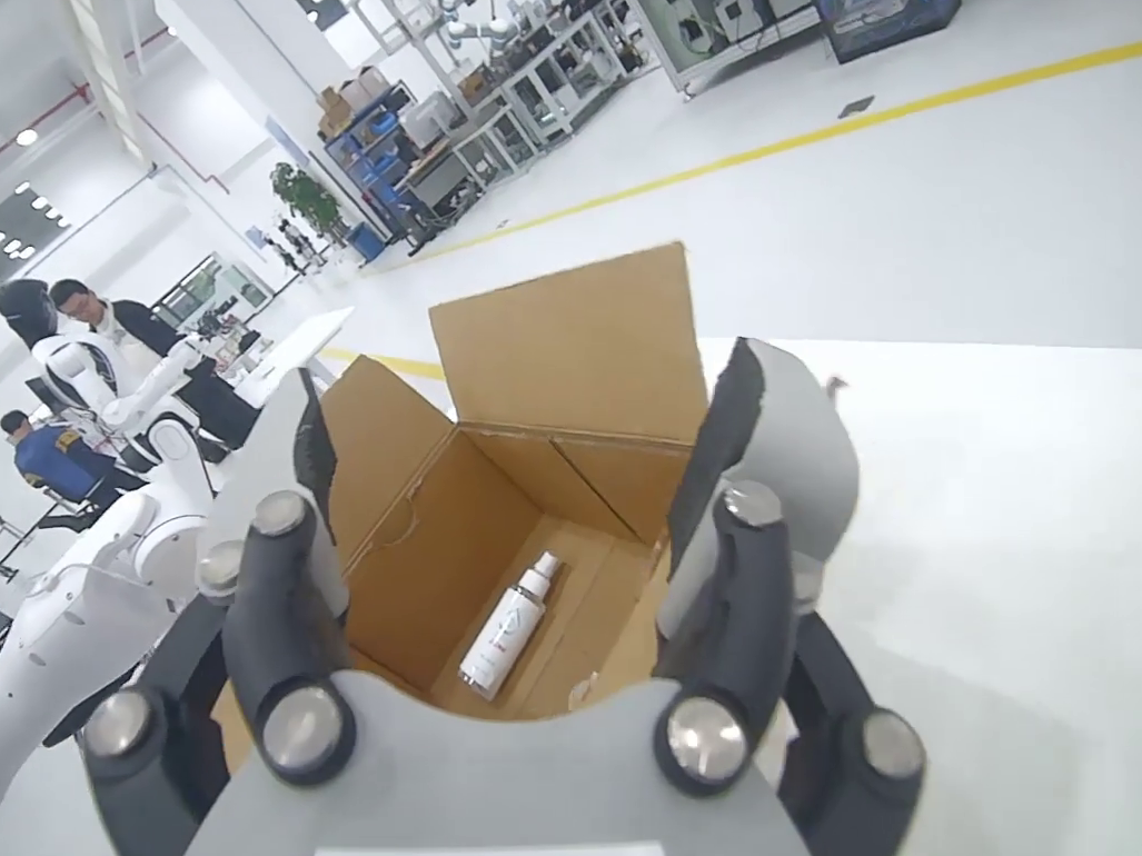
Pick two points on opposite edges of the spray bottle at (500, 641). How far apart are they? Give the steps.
Physical size: about 13.5 cm
Endpoints: (472, 688), (554, 555)
Size in the image = sqrt((554 - 472)^2 + (688 - 555)^2) = 156 px
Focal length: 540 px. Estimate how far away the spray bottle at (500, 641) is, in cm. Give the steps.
Depth = focal length * physical size / size in the image = 540 * 13.5 / 156 = 46.7 cm
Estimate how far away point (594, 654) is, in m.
0.439
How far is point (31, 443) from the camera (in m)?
3.510
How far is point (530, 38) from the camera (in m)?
4.944
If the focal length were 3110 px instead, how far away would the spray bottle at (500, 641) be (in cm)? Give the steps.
Depth = focal length * physical size / size in the image = 3110 * 13.5 / 156 = 269.1 cm
